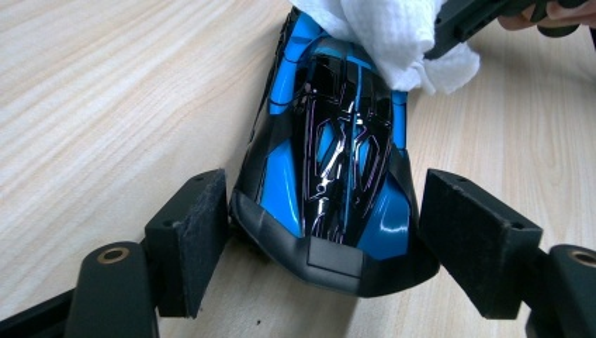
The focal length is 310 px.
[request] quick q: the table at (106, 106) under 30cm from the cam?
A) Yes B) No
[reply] A
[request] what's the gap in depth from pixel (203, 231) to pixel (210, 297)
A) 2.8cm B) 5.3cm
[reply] A
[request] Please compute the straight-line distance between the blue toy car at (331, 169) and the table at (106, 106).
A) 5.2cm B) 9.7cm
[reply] B
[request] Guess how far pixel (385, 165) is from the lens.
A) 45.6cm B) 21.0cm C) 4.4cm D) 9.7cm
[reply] D
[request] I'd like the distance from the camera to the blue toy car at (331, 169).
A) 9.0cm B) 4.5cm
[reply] A
